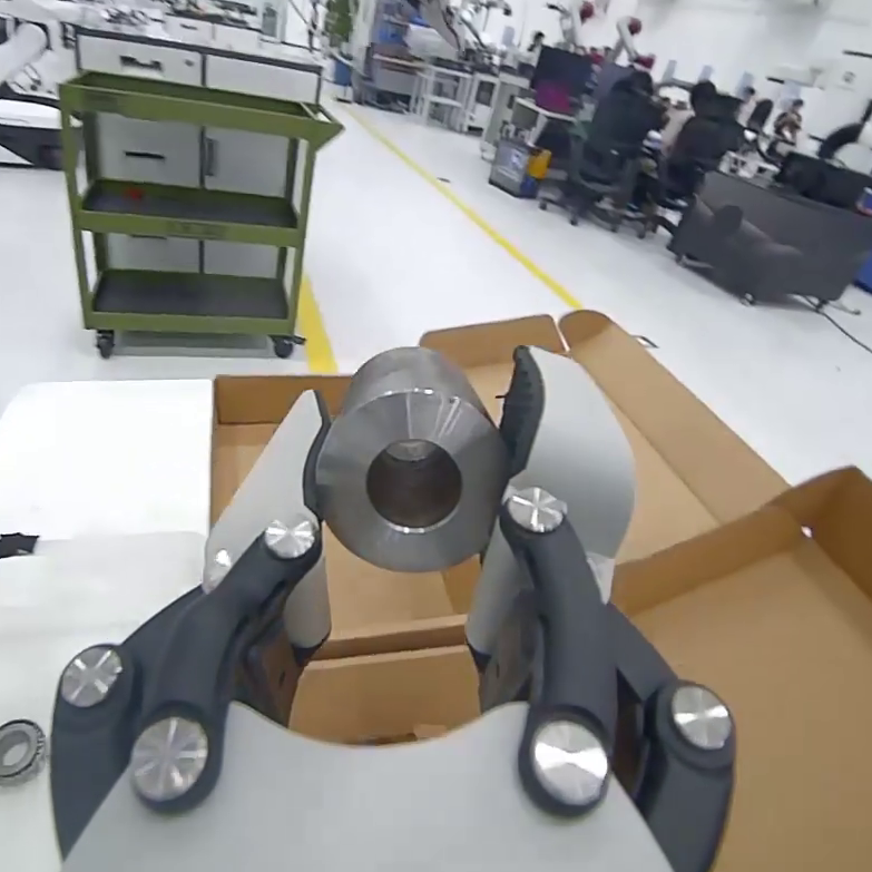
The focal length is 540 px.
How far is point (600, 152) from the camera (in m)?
3.66
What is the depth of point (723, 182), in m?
3.15
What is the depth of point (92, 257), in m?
1.88
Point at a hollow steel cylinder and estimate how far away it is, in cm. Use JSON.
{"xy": [411, 479], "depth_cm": 11.1}
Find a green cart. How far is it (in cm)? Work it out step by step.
Position in the image: (188, 231)
Opposite edges: (69, 208), (306, 243)
Size in the image = √((306 − 69)² + (243 − 208)²) = 240 px
Actual size ≈ 64.0 cm
Depth = focal length × actual size ÷ size in the image = 540 × 64.0 ÷ 240 = 144.0 cm
